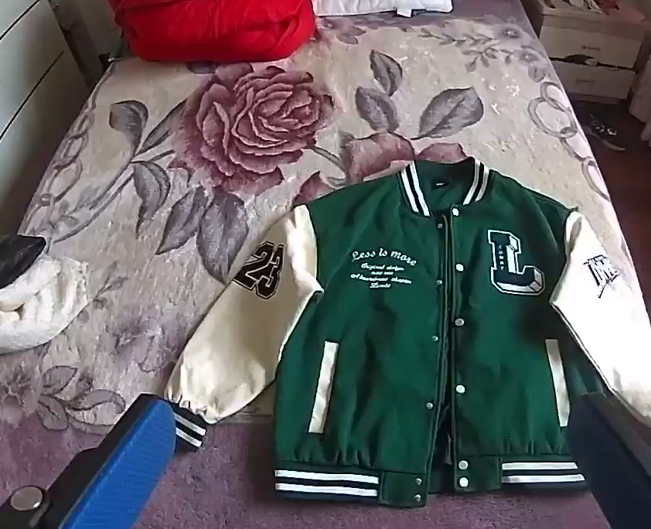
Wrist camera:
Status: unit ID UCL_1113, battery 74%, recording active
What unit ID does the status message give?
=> The unit ID is UCL_1113.
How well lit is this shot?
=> Fairly bright, with soft indoor light
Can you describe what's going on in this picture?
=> A varsity-style jacket with a green body and cream sleeves is laid out on a bed with a floral cover. A bright red bundle sits at the far end of the bed, and a white piece of furniture with drawers stands in the background. Two gripper jaws reach in from the bottom of the view.
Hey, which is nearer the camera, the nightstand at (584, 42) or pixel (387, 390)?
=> pixel (387, 390)
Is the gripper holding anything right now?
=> No, its jaws are open and nothing is gripped between them.
